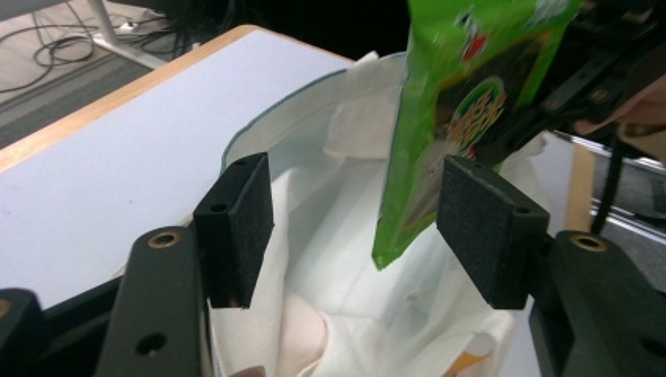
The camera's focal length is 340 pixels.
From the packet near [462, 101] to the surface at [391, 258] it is 3.8 inches.
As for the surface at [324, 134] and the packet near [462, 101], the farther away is the surface at [324, 134].
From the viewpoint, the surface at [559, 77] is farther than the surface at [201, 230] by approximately 5.6 inches.
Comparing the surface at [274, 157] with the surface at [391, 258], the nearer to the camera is the surface at [391, 258].
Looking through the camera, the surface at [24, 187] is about 12.7 inches away.
